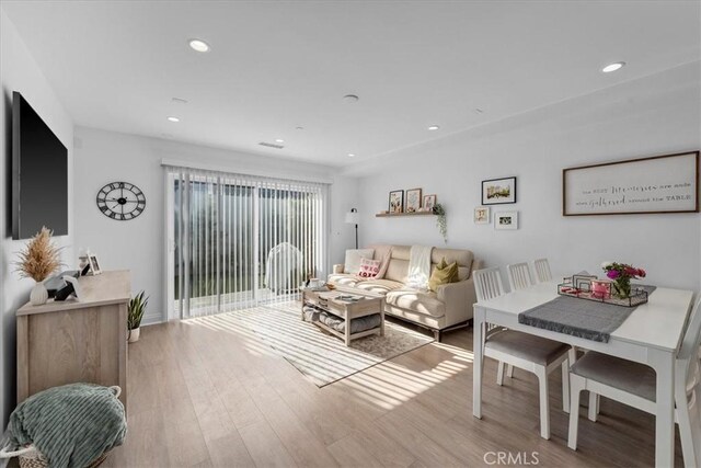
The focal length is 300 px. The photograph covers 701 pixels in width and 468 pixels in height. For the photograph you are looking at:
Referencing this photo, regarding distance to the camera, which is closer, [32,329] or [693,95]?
[32,329]

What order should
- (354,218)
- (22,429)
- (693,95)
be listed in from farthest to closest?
(354,218) > (693,95) > (22,429)

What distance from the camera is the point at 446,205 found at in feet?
15.4

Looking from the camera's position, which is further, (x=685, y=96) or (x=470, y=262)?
(x=470, y=262)

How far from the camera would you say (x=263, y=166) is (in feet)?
16.4

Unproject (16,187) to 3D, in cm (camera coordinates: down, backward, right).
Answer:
(-27, -172, -195)

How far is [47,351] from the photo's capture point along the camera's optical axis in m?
1.76

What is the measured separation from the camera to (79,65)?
7.35 ft

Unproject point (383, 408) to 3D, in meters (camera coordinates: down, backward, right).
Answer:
(1.28, -2.18, 0.25)

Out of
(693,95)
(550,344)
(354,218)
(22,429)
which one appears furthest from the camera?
(354,218)

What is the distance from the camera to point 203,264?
4.36m

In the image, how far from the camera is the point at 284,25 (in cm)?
181

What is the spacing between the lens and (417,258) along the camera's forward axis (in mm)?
4738

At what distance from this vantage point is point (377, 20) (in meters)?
1.76

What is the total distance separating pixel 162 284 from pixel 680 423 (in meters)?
5.05

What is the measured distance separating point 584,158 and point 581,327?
249 centimetres

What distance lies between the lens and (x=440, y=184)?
477cm

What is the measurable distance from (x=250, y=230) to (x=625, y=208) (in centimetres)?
476

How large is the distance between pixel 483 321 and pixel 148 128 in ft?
13.9

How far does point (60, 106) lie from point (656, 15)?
4796mm

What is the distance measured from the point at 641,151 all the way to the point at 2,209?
497 cm

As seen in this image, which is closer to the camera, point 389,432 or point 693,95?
point 389,432

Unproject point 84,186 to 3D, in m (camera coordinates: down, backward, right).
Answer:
(-0.58, -3.61, -3.25)
